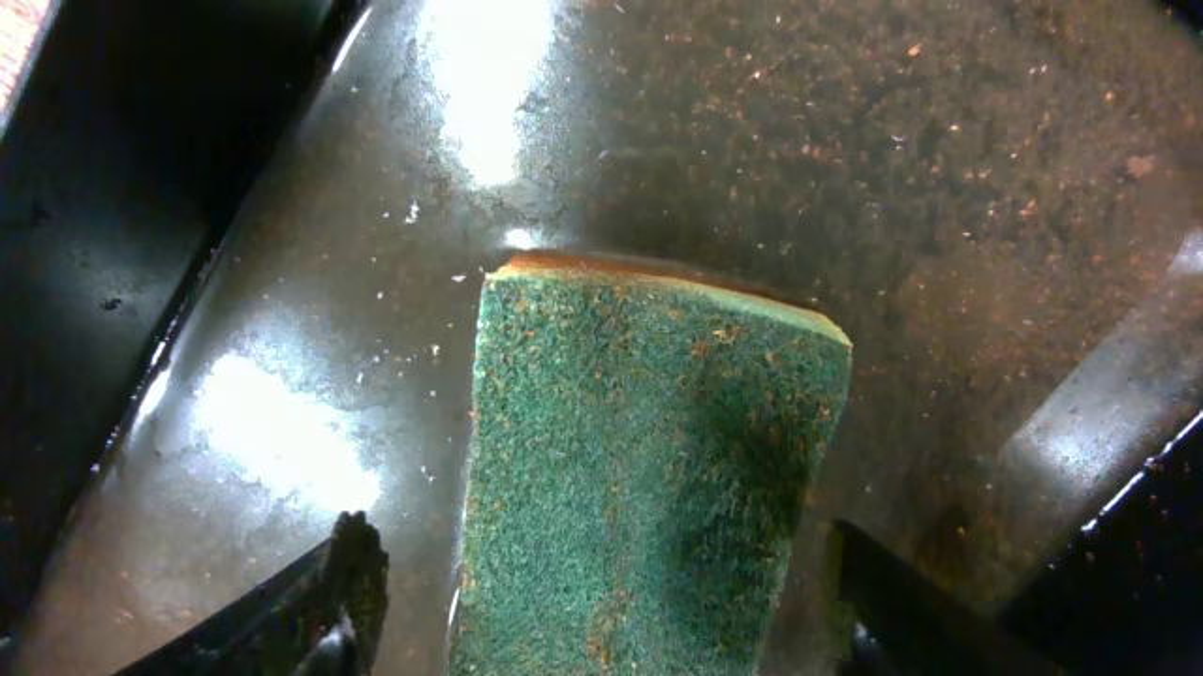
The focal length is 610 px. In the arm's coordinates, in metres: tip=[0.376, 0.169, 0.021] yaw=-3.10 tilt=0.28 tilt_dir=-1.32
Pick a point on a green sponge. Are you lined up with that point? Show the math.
Green sponge: at (662, 382)
Going straight down, the gripper lands at: (599, 536)
Offset right in the image: about 0.010 m
Offset up in the image: about 0.027 m
Image right, in the arm's axes = (cos(yaw), sin(yaw)) = (cos(-3.10), sin(-3.10)) = (-0.999, -0.042)
Image up, in the arm's axes = (-sin(yaw), cos(yaw)) = (0.042, -0.999)
Move = offset right * image right + offset up * image up = 0.010 * (-0.999, -0.042) + 0.027 * (0.042, -0.999) = (-0.009, -0.027) m
Goal = tip + move = (0.376, 0.169) + (-0.009, -0.027) = (0.367, 0.142) m
Distance to move = sqrt((-0.009)^2 + (-0.027)^2) = 0.028 m
Lined up (within 0.02 m)? 0.028 >= 0.02, so no
